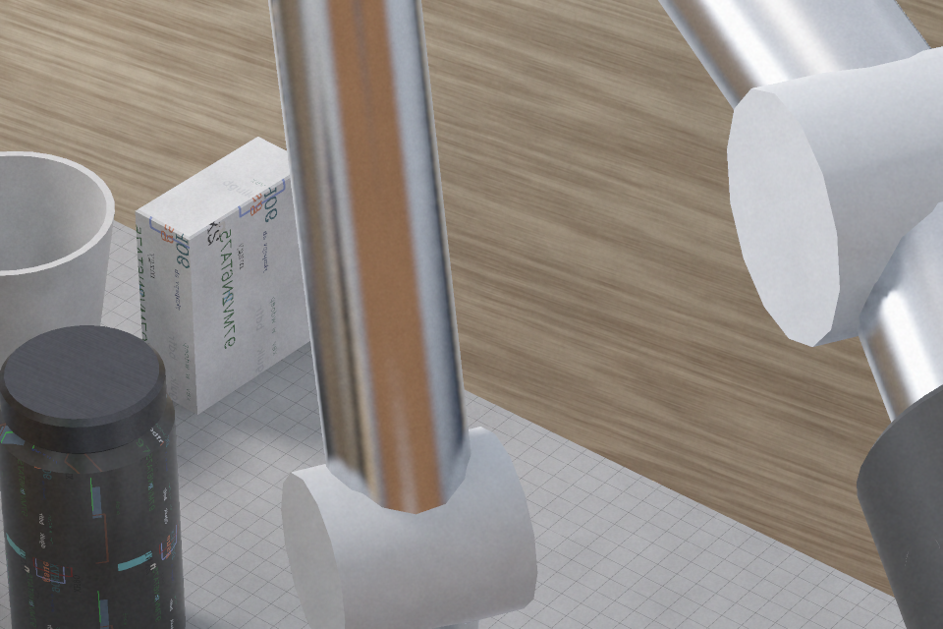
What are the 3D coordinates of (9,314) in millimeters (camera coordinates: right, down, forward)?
(-172, 0, 1518)

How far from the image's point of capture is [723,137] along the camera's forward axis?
5.899 feet

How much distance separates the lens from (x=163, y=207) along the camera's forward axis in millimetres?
1533

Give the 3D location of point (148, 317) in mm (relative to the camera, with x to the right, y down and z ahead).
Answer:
(-124, 1, 1559)

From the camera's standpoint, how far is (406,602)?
4.306 feet

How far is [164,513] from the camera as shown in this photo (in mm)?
1408

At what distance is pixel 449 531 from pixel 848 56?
1.284 ft

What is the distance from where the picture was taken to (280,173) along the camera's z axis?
5.092 ft

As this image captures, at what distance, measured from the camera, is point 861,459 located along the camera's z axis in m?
1.855

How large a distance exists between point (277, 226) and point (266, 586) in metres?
0.151

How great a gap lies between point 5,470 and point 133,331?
0.222 m

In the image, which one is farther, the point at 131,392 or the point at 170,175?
the point at 170,175

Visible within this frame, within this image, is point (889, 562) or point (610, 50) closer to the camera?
point (889, 562)

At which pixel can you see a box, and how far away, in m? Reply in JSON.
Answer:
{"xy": [222, 275], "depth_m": 1.543}

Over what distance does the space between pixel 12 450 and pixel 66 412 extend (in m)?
0.028

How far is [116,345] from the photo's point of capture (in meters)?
1.403

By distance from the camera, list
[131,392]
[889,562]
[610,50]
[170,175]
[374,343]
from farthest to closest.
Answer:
[170,175] → [610,50] → [131,392] → [374,343] → [889,562]

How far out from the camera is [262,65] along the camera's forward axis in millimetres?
1924
